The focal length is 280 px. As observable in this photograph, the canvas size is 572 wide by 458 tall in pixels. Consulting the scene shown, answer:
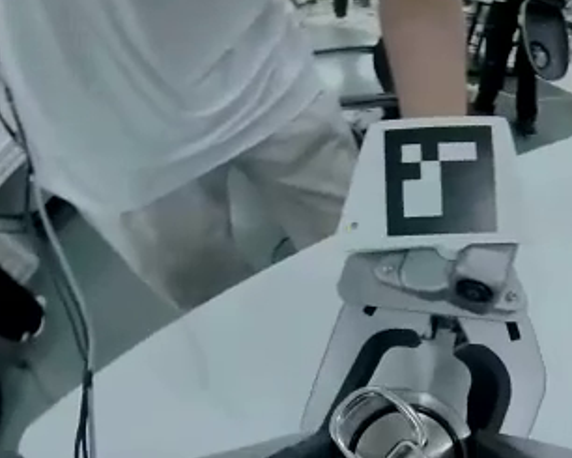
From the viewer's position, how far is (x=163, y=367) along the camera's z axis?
11.82 inches

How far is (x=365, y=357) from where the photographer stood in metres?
0.131

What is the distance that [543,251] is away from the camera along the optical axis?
0.229 metres

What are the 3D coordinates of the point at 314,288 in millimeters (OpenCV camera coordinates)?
(28, 61, 294)

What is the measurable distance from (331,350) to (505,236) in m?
0.103

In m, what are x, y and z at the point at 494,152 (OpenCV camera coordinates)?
(0.085, -0.039, 0.101)

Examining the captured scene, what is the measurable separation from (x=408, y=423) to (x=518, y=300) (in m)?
0.081

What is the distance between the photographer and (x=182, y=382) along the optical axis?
0.920 feet

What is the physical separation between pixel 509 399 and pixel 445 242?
3.34 inches

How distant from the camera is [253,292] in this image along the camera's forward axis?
318 mm

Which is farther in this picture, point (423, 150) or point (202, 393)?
point (202, 393)

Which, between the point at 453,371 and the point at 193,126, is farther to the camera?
the point at 193,126

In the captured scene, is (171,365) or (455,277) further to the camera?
(171,365)

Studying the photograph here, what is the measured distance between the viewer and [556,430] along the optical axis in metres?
0.116

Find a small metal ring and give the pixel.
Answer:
(387, 436)

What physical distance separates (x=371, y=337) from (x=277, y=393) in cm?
15.0

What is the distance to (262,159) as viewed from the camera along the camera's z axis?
17.87 inches

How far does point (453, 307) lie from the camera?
0.115 m
